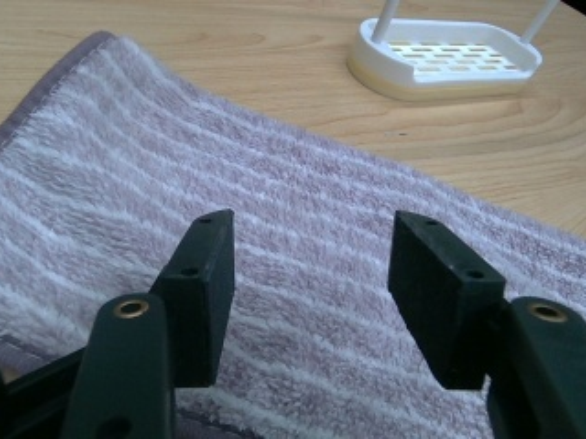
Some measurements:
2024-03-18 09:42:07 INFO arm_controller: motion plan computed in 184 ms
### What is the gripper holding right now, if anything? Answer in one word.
Nothing

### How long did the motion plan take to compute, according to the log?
The motion plan took 184 ms to compute.

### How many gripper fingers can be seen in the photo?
Two gripper fingers can be seen.

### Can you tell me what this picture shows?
A dark two-fingered gripper is open above a striped purple-grey and white towel on a light wooden surface, with a white slotted plastic holder behind it.

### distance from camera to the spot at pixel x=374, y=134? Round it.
24 cm.

